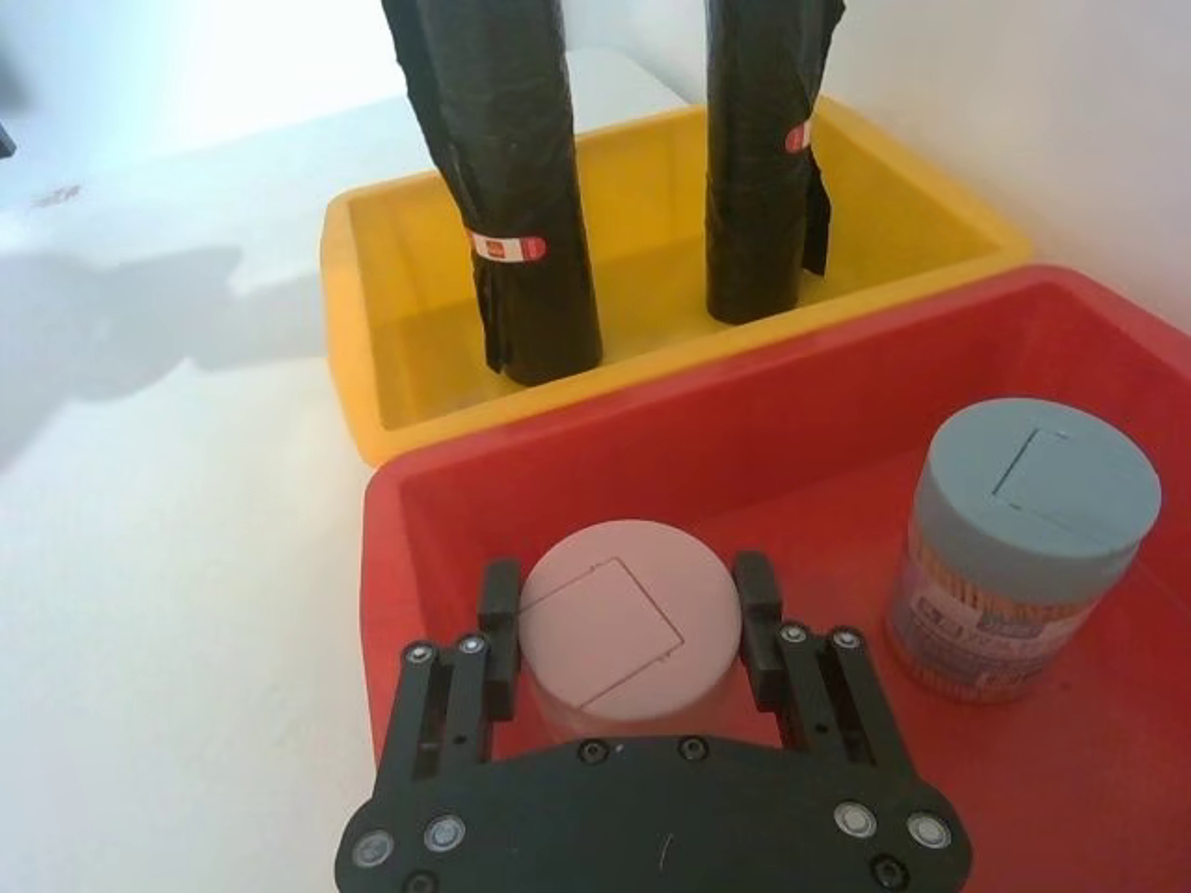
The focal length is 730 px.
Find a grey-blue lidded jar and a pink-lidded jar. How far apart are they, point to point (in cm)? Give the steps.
Grey-blue lidded jar: at (1024, 510), depth ≈ 16.2 cm
Pink-lidded jar: at (615, 642), depth ≈ 15.8 cm
Gap across the image ≈ 9.6 cm
Depth gap = 16.2 - 15.8 = 0.4 cm
Distance = √(gap across the image² + depth gap²) = √(9.6² + 0.4²) = 9.6 cm
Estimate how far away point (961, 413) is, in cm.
18.2
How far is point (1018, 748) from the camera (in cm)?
20.2
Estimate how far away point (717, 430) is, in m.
0.234
